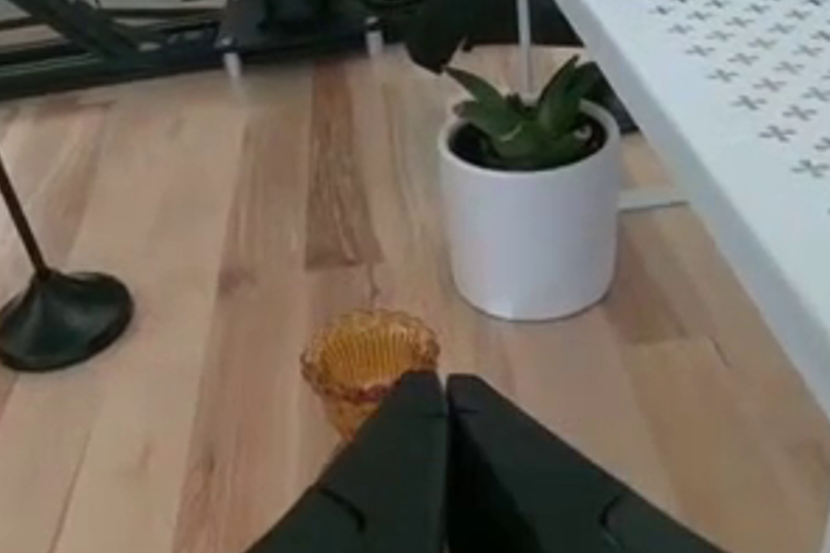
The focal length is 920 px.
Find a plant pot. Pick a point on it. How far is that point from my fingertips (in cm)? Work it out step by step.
Where the fingertips would meet: pixel (445, 411), depth ≈ 10.9 cm
Plant pot: pixel (528, 220), depth ≈ 36.6 cm
Ahead = object depth − fingertip depth = 36.6 − 10.9 = 25.7 cm
Right of the fingertips ≈ 5.8 cm
Down from the fingertips ≈ -3.2 cm
Distance = √(ahead² + right² + down²) = √(25.7² + 5.8² + (-3.2)²) = 26.5 cm
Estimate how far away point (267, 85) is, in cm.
65.1
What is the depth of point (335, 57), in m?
0.674
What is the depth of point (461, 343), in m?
0.387
